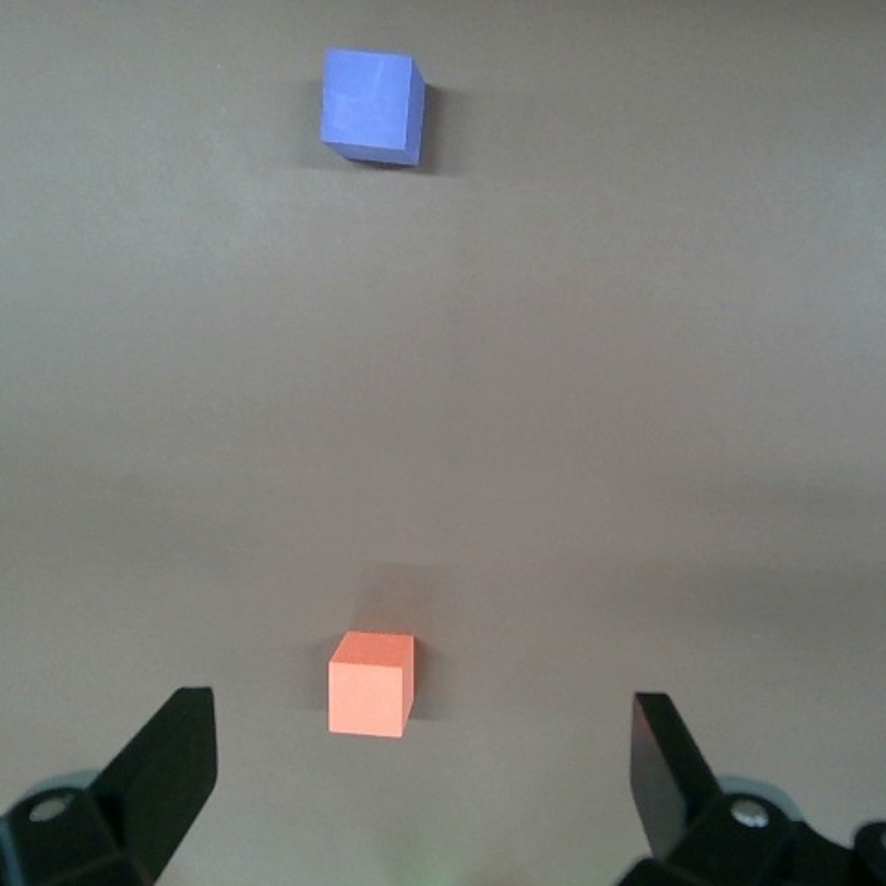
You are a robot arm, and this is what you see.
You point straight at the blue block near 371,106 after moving 2 inches to the left and 10 inches up.
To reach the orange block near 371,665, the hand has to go left.
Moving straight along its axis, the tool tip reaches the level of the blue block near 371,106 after 14 inches.
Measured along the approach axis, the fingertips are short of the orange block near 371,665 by 16 inches.
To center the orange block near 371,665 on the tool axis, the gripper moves 3 inches to the left and 7 inches down.
